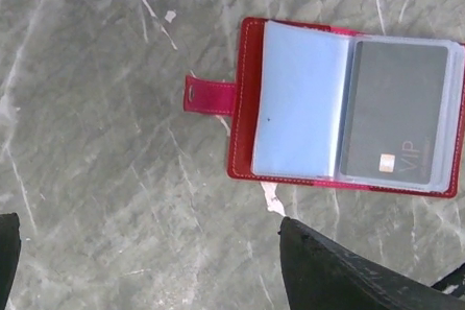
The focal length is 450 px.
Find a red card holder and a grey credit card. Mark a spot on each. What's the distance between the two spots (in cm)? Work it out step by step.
Red card holder: at (215, 98), depth ≈ 29.3 cm
Grey credit card: at (396, 80), depth ≈ 27.9 cm
Difference across the image ≈ 11.2 cm
Depth difference = 29.3 − 27.9 = 1.4 cm
Distance = √(difference across the image² + depth difference²) = √(11.2² + 1.4²) = 11.3 cm
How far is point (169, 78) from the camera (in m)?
0.293
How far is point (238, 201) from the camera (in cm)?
30.1
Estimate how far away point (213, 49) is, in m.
0.294
